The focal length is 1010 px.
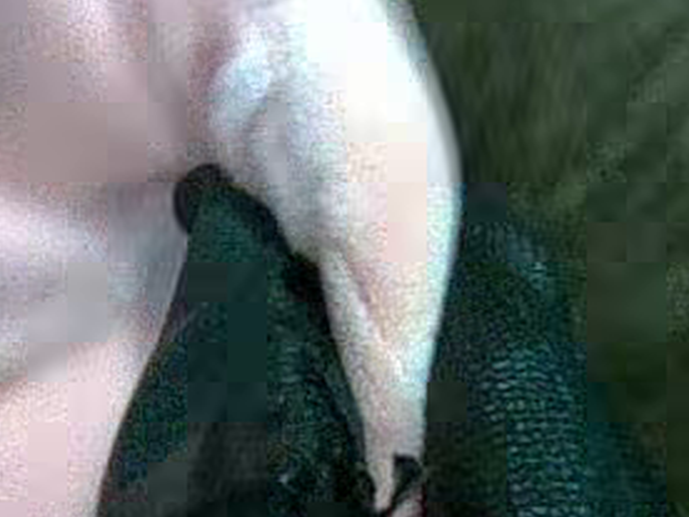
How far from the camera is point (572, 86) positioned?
21.62 inches

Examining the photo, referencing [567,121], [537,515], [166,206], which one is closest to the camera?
[537,515]

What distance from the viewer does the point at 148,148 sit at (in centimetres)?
8.8

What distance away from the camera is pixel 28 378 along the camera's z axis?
0.09 meters

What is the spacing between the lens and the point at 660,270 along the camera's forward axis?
543 millimetres

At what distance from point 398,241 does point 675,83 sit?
1.622 ft

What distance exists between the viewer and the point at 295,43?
0.07 metres

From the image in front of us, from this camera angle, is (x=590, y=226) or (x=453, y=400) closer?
(x=453, y=400)

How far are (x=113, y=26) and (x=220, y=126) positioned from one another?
18 millimetres

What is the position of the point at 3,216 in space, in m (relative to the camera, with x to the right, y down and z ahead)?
(-0.031, -0.004, 0.092)

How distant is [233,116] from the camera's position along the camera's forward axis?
7.3 centimetres

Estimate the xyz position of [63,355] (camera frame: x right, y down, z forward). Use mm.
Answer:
(-26, 9, 93)

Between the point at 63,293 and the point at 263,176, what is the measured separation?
0.03 metres

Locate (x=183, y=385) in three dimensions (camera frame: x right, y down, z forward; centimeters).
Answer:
(-1.0, 0.8, 6.4)

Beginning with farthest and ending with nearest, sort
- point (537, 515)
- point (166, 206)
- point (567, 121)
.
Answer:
1. point (567, 121)
2. point (166, 206)
3. point (537, 515)

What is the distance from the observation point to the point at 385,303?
0.07 meters

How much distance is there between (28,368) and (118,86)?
27 millimetres

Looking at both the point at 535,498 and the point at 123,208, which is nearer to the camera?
the point at 535,498

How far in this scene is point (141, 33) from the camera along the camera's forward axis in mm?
83

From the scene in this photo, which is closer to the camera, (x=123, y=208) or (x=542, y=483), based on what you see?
(x=542, y=483)

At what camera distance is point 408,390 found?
6.4 cm
